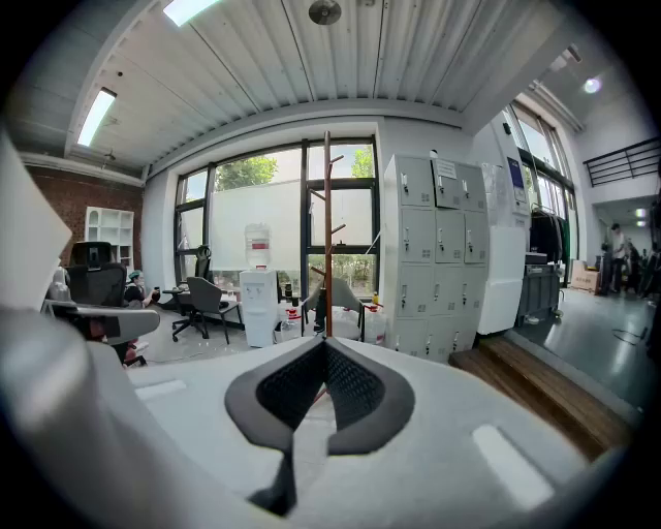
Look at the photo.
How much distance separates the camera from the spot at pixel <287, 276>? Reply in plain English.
From the viewpoint of this photo, the spot at pixel <287, 276> is 2.04 meters away.
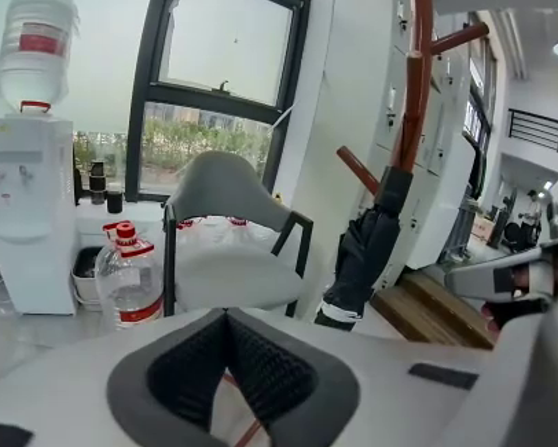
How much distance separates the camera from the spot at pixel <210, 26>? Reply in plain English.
From the viewpoint of this photo, the spot at pixel <210, 26> is 0.86 meters away.
